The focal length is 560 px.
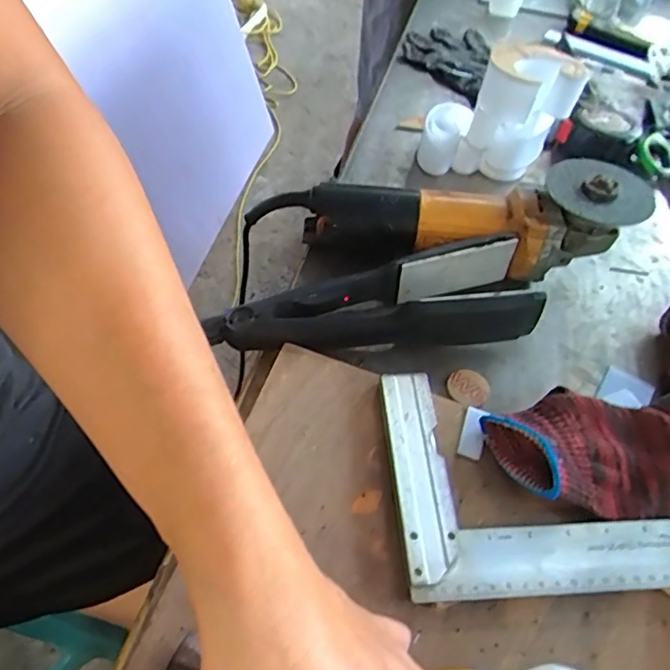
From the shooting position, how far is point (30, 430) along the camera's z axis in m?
0.406

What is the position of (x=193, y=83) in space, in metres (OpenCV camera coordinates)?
(-0.359, -0.640, 1.436)

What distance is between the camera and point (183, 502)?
0.209 m

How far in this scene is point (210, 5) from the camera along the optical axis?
140.2 cm

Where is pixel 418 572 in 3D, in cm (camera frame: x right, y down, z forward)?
(4.8, 13.8, 32.9)

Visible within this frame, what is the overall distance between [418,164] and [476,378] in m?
0.277

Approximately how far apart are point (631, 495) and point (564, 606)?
0.306ft

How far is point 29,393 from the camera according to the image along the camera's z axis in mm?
417

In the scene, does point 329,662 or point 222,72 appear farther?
point 222,72

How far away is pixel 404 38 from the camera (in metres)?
0.749

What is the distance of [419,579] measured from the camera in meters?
0.328

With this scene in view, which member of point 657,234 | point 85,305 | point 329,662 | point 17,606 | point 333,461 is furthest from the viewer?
point 657,234

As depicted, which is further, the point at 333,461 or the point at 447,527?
the point at 333,461

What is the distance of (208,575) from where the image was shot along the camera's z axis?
197 millimetres

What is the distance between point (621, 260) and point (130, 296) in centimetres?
50.5

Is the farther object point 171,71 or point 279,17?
point 279,17

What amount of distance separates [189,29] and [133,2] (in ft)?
0.458

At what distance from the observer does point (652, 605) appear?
342 millimetres

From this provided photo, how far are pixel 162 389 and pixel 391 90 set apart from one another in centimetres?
56.7

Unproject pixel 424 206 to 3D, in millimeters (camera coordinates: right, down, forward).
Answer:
(77, -111, 486)

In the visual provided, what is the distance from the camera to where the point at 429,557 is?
335 mm

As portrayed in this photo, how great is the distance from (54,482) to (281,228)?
123.0 cm

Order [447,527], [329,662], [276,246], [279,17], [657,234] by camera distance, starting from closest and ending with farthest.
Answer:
[329,662] → [447,527] → [657,234] → [276,246] → [279,17]
